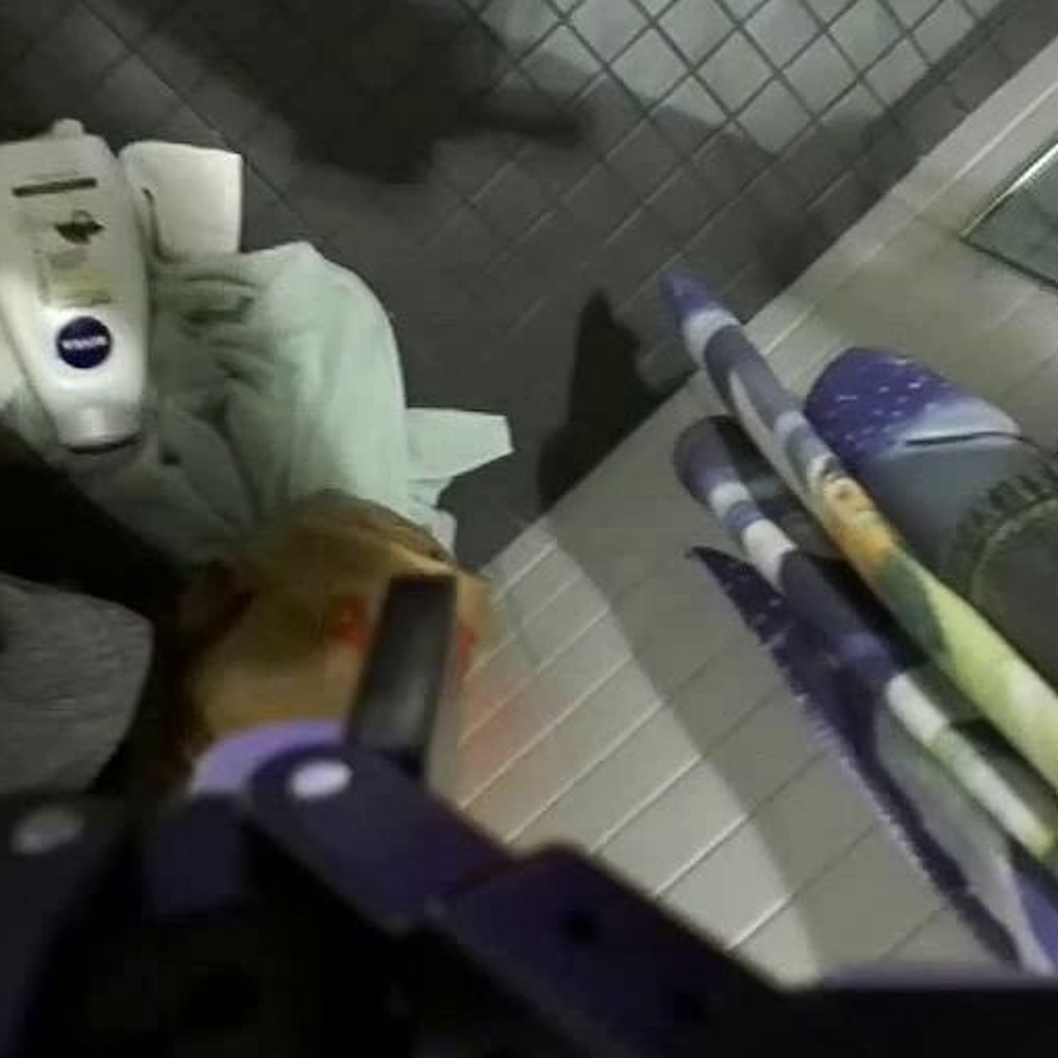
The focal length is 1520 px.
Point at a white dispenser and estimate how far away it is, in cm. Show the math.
Location: (59, 204)
Edge pixels: (49, 133), (91, 448)
Size in the image = sqrt((91 - 49)**2 + (448 - 133)**2) = 318 px
True size ~ 23.0 cm
Distance = focal length * true size / size in the image = 1520 * 23.0 / 318 = 109.9 cm
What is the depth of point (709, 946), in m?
0.090
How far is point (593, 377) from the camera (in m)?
1.290
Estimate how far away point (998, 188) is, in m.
1.176
